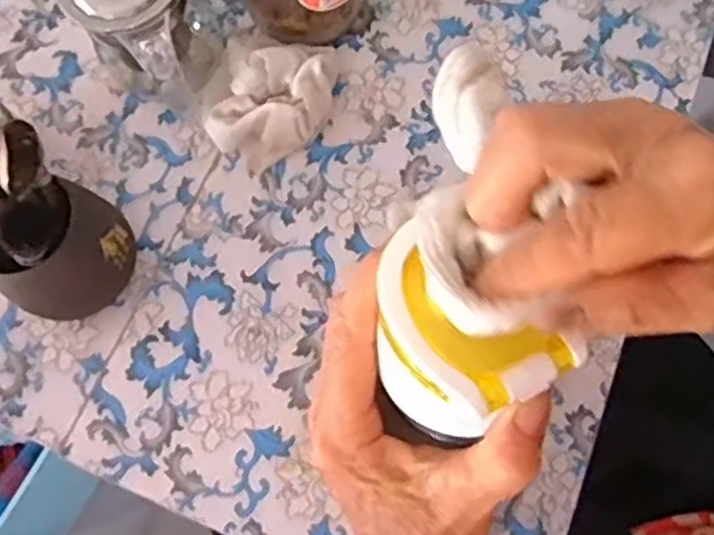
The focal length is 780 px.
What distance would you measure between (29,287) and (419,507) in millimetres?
301

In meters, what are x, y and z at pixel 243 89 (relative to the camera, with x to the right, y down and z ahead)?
(-0.076, -0.122, 0.526)

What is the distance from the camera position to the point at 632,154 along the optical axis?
0.714 ft

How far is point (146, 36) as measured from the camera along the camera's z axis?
18.84 inches

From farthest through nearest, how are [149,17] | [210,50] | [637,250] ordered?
[210,50]
[149,17]
[637,250]

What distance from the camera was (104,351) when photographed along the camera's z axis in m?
0.52

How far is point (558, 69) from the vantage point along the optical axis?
53.2cm

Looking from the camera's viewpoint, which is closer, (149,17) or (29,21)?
(149,17)

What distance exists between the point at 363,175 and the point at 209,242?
0.368 ft

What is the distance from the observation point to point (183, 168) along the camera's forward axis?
550 millimetres

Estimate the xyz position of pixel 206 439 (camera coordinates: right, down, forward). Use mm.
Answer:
(-89, 100, 495)

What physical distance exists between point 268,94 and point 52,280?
0.18 meters

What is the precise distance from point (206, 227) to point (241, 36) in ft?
0.48

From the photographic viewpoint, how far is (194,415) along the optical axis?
0.50m

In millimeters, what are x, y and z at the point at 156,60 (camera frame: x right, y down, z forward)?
(-121, -128, 476)

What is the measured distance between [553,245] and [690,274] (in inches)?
1.70

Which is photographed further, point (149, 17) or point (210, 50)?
point (210, 50)

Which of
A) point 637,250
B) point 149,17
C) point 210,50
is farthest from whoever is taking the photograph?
point 210,50

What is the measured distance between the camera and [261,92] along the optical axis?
0.53 m

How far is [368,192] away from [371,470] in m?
0.27

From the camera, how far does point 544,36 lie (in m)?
0.54

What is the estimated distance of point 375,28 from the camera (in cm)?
56.0
